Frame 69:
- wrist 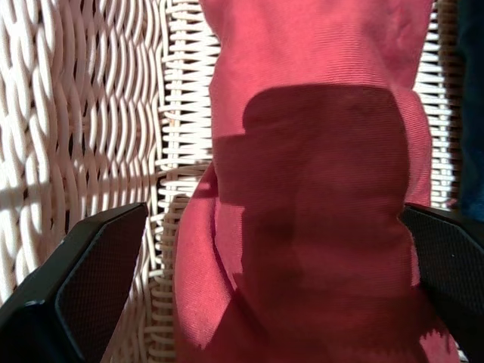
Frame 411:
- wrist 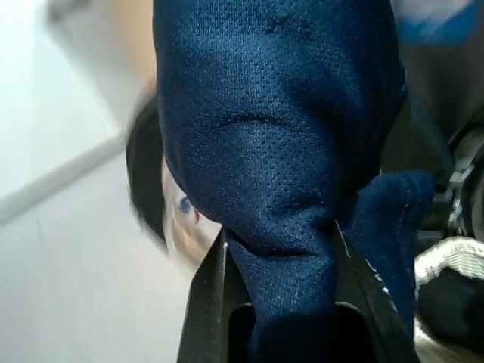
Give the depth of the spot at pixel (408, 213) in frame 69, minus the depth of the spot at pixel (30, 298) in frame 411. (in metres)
-0.881
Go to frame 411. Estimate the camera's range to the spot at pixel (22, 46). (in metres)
1.164
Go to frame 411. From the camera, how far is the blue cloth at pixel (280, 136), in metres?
0.073
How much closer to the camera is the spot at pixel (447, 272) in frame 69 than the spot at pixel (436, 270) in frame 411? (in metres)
0.276
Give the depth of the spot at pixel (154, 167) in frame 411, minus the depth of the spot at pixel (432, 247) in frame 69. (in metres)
0.317
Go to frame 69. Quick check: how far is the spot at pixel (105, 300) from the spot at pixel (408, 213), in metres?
0.095
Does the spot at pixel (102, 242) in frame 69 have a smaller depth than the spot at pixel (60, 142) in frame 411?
Yes.
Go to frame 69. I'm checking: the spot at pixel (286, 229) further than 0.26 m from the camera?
No.
